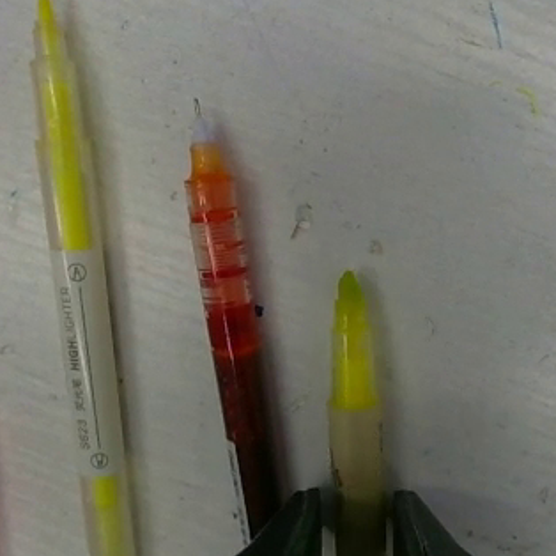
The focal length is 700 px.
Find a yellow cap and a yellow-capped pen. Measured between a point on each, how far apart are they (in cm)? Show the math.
Yellow cap: at (353, 358), depth ≈ 13.6 cm
Yellow-capped pen: at (61, 149), depth ≈ 12.8 cm
Gap in the image plane ≈ 6.6 cm
Depth gap = 13.6 - 12.8 = 0.8 cm
Distance = sqrt(gap in the image plane^2 + depth gap^2) = sqrt(6.6^2 + 0.8^2) = 6.6 cm
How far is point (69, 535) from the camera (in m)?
0.163
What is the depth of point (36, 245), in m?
0.142
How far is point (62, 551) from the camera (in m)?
0.165
